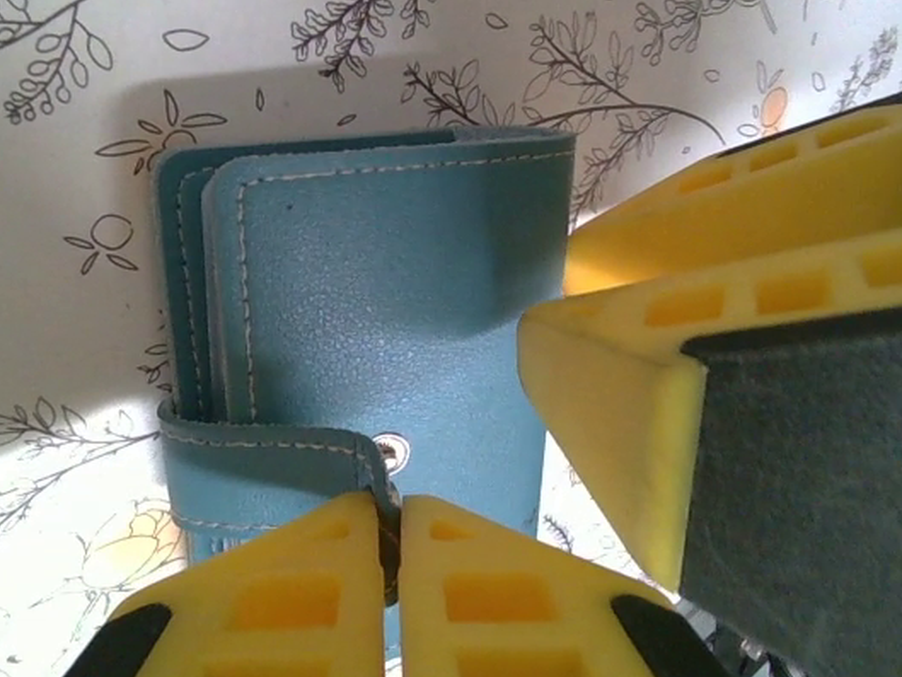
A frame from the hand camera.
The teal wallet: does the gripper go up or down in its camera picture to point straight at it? Up.
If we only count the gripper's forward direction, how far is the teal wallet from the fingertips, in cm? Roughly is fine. 2 cm.
